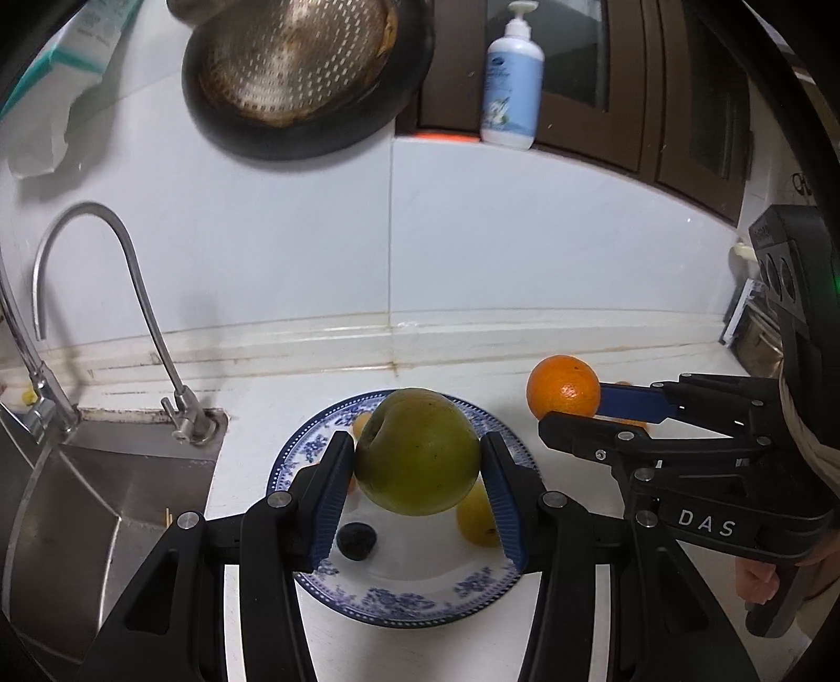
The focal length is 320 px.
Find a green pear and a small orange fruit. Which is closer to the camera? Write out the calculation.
Green pear: pixel (418, 453), depth: about 9.9 cm
Small orange fruit: pixel (561, 384), depth: about 14.3 cm
Comparison: 9.9 < 14.3
Closer: green pear
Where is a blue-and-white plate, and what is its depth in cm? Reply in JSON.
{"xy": [421, 576], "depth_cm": 18.1}
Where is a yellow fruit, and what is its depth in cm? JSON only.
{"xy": [476, 524], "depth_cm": 18.6}
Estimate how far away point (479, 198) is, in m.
0.288
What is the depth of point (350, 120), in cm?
20.5
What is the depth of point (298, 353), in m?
0.345
